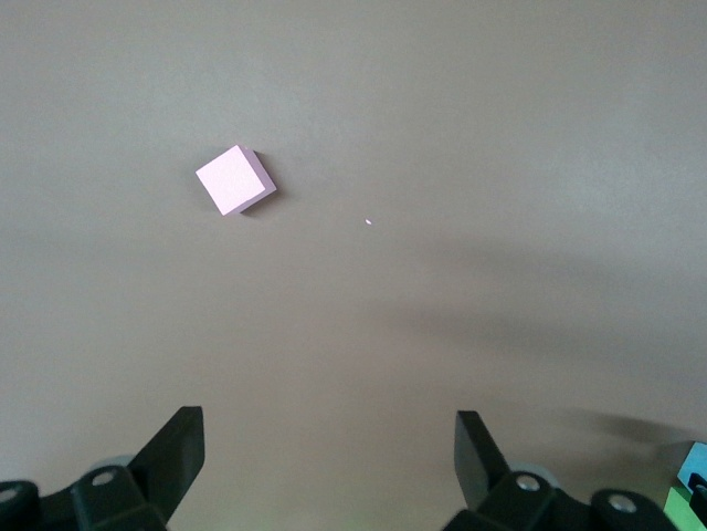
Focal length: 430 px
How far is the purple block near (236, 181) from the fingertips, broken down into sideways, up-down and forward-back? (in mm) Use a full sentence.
To bring the fingertips to the purple block near (236, 181), the gripper must move 130 mm to the left, 135 mm up and 345 mm forward.
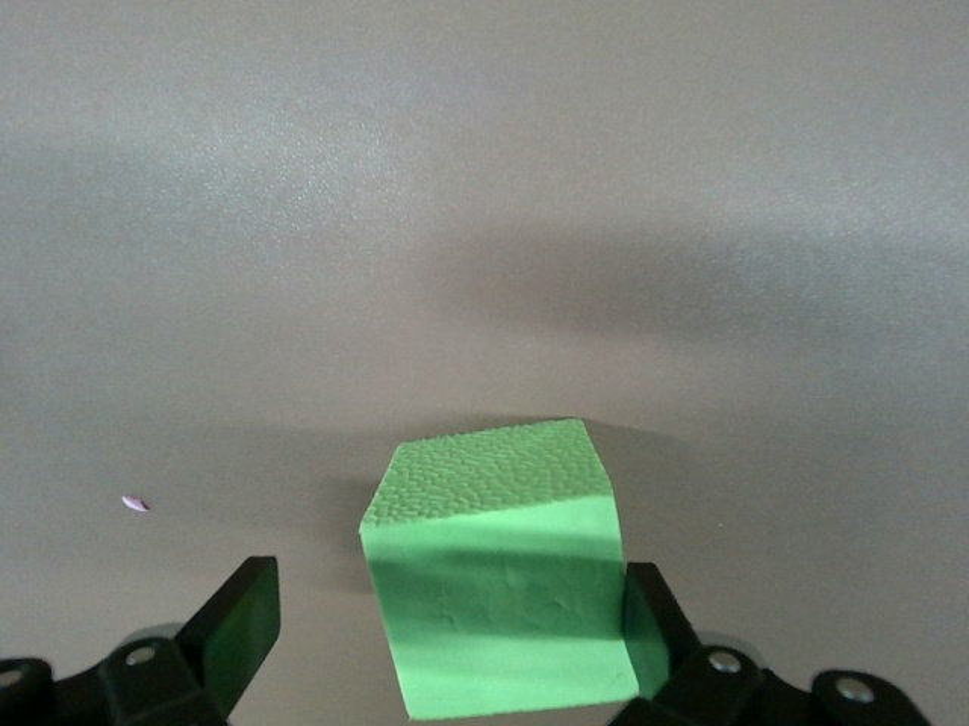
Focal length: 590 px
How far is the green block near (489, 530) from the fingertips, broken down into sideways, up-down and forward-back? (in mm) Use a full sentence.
To bring the fingertips to the green block near (489, 530), the gripper must move 11 mm to the right, 26 mm up and 24 mm back.
